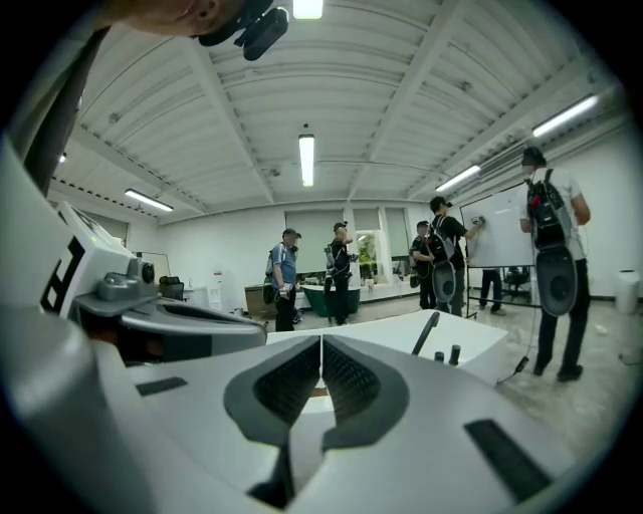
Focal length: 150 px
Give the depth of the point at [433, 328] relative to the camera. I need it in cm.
About 83 cm.

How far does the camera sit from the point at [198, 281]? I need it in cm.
About 326 cm.

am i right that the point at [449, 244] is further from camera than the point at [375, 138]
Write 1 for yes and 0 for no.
0

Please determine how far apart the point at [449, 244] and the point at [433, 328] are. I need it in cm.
About 112 cm.

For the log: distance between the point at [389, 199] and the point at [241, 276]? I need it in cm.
About 422 cm.

